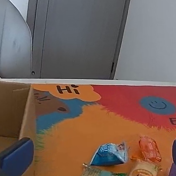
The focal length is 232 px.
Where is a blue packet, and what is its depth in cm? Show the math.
Location: (110, 153)
Opposite edges: (93, 155), (127, 153)
Apparent size = √((127 - 93)² + (155 - 153)²) = 34 px
Actual size ≈ 4.8 cm
Distance from the camera = focal length × actual size / apparent size = 232 × 4.8 / 34 = 32.8 cm
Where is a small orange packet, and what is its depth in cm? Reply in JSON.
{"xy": [149, 148], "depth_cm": 33.7}
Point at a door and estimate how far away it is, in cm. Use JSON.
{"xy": [87, 1], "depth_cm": 179.2}
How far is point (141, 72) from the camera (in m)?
1.700
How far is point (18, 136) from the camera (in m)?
0.325
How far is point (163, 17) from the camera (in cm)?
142.8
